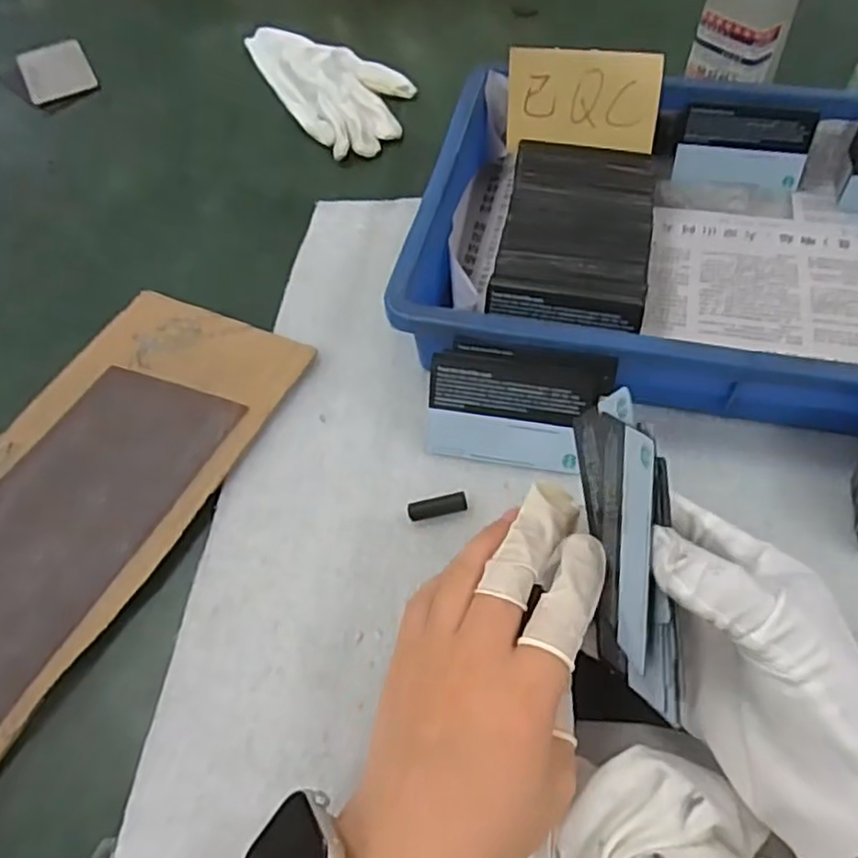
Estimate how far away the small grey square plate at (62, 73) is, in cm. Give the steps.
Opposite edges: (23, 82), (88, 61)
Actual size ≈ 6.0 cm
Apparent size = √((88 - 23)² + (82 - 61)²) = 68 px
Focal length ≈ 700 px
Distance = focal length · actual size / apparent size = 700 · 6.0 / 68 = 61.8 cm
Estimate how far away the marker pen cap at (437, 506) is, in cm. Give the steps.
Opposite edges: (407, 514), (466, 500)
Actual size ≈ 3.2 cm
Apparent size = √((466 - 407)² + (514 - 500)²) = 61 px
Distance = focal length · actual size / apparent size = 700 · 3.2 / 61 = 36.7 cm
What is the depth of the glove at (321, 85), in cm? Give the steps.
Opposite edges: (249, 54), (401, 125)
Actual size ≈ 14.0 cm
Apparent size = √((401 - 249)² + (125 - 54)²) = 168 px
Distance = focal length · actual size / apparent size = 700 · 14.0 / 168 = 58.3 cm
